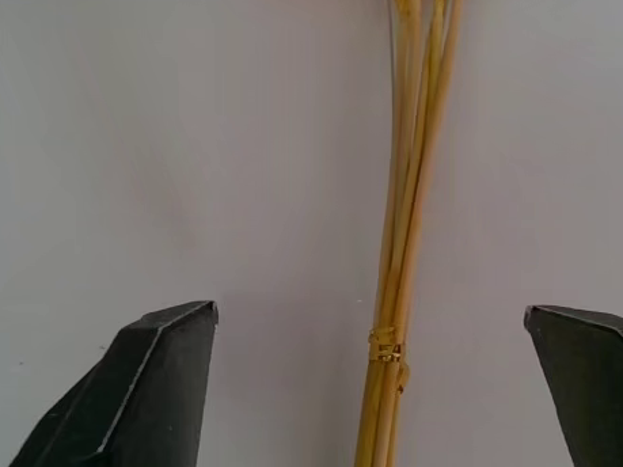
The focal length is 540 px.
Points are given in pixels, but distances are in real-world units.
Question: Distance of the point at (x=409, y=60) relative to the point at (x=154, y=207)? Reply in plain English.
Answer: The estimated distance from the point at (x=409, y=60) to the point at (x=154, y=207) is 6.9cm.

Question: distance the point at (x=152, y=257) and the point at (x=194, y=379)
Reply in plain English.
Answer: The point at (x=194, y=379) lies at a distance from the point at (x=152, y=257) of about 3.8cm.

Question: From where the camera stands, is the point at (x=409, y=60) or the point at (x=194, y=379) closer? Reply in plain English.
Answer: The point at (x=409, y=60) and the point at (x=194, y=379) differ in depth, and the closer of them is the point at (x=194, y=379).

